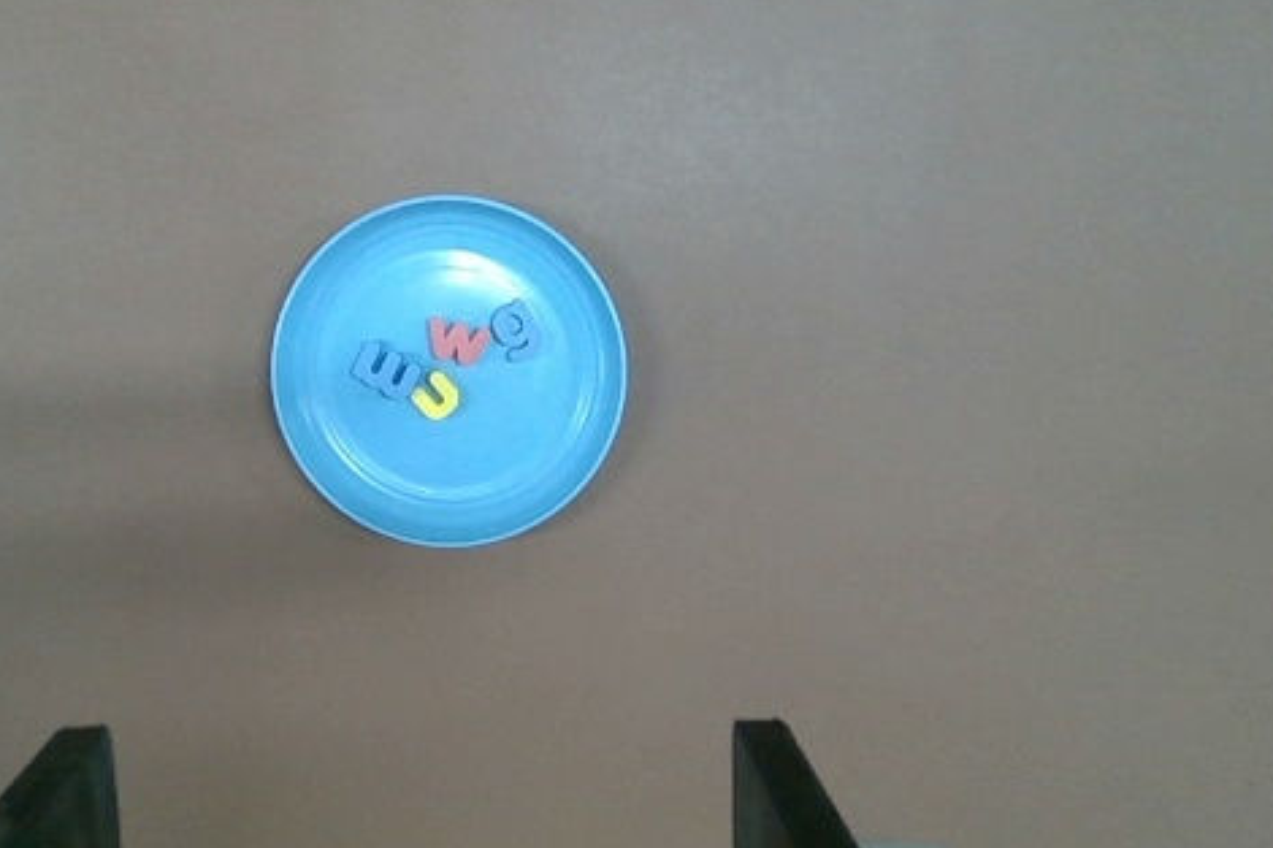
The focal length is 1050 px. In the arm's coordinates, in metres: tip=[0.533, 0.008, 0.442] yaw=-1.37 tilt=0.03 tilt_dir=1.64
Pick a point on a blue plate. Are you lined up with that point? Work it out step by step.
Blue plate: pixel (450, 358)
Spot straight below the gripper: (496, 375)
Gap right in the picture ≈ -0.025 m
Gap up in the picture ≈ 0.010 m
Picture right, in the arm's axes = (cos(yaw), sin(yaw)) = (cos(-1.37), sin(-1.37)) = (0.199, -0.980)
Picture up, in the arm's axes = (-sin(yaw), cos(yaw)) = (0.980, 0.199)
Move = gap right × picture right + gap up × picture up = -0.025 × (0.199, -0.980) + 0.010 × (0.980, 0.199) = (0.005, 0.026) m
Goal = tip + move = (0.533, 0.008) + (0.005, 0.026) = (0.538, 0.034) m
Length of the move = √(0.005² + 0.026²) = 0.026 m
Lined up (within 0.02 m)? 0.026 ≥ 0.02, so no
